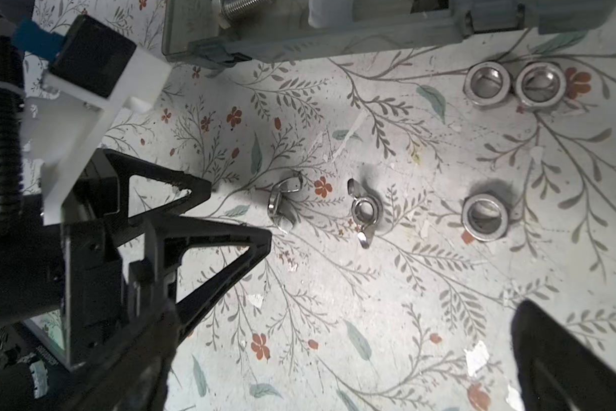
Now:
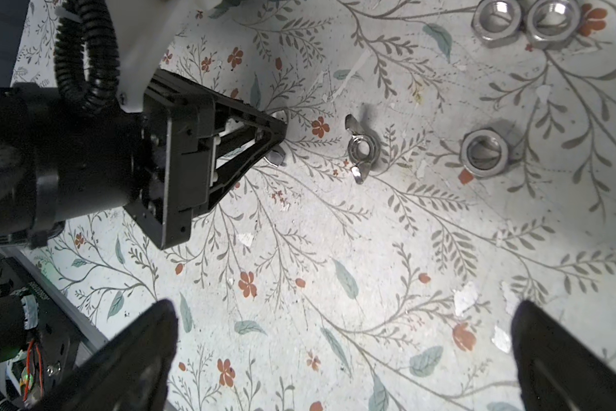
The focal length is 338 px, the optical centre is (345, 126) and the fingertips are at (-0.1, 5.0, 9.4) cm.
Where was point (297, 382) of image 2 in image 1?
out of view
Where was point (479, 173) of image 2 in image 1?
[481, 237]
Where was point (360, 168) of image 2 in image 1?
[365, 230]
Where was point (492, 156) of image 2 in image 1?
[492, 216]
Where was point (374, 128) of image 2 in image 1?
[375, 188]
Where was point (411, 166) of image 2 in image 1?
[414, 226]
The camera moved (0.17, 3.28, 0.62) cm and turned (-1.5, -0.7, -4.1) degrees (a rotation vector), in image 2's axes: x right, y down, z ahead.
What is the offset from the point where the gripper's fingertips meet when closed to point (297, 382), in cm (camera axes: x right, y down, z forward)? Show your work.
Match in image 1: out of view, so can't triangulate
Depth ≈ 22.2 cm
Right of the camera ≈ -3.1 cm
Down from the camera ≈ 15.8 cm
From the fingertips = (right, down, depth) − fingertips = (-3.1, 15.8, 22.2) − (-0.1, 5.0, 9.4) = (-3.0, 10.8, 12.8) cm
Between the fingers? no
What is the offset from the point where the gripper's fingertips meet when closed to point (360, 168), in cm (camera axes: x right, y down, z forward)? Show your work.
Match in image 1: (365, 230)
Lens distortion: small
Without the rotation = (365, 230) rotated by (1.5, 0.7, 4.1) degrees = (362, 222)
Parallax in y = 222 − 168 = 54 px
Pixels from centre = 222 − 126 = 96 px
Depth = (focal length × move down − pixels from centre × move ahead) / parallax = (338 × 3.28 − 96 × 0.62) / 54 = (1108.64 − 59.52) / 54 = 1049.12 / 54 = 19.4 cm
Right of the camera = (x − centre x) × depth / focal length = (360 − 345) × 19.4 / 338 = 0.9 cm
Down from the camera = (y − centre y) × depth / focal length = (168 − 126) × 19.4 / 338 = 2.4 cm
From the fingertips = (right, down, depth) − fingertips = (0.9, 2.4, 19.4) − (-0.1, 5.0, 9.4) = (1.0, -2.6, 10.0) cm
Between the fingers? no
